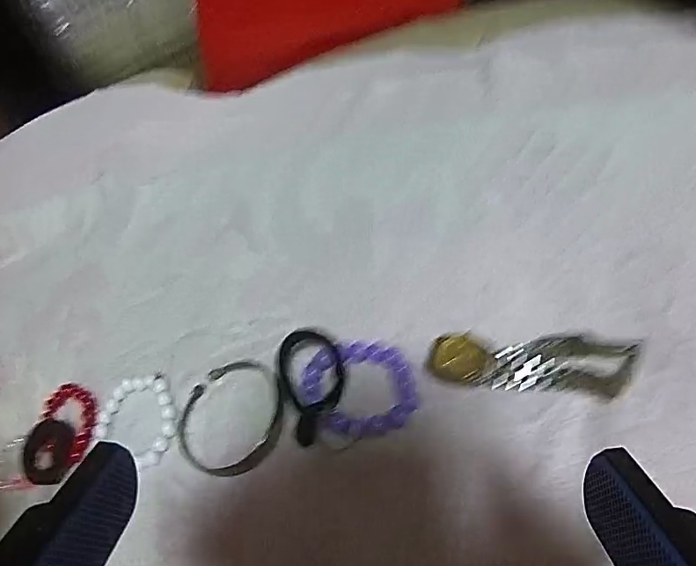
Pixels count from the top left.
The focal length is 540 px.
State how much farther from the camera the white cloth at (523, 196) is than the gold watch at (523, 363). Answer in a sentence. Relative to the gold watch at (523, 363), the white cloth at (523, 196) is further back by 7.3 centimetres.
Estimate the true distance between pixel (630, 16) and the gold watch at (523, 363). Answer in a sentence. Pixel (630, 16) and the gold watch at (523, 363) are 43.6 centimetres apart.
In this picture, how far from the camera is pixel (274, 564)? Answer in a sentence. Along the camera's viewing axis, pixel (274, 564) is 20.9 centimetres out.
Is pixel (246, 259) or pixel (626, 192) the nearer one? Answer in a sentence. Between pixel (246, 259) and pixel (626, 192), the lens is nearest to pixel (626, 192).
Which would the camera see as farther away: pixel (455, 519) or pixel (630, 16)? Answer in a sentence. Measured from the camera, the farther of pixel (455, 519) and pixel (630, 16) is pixel (630, 16).
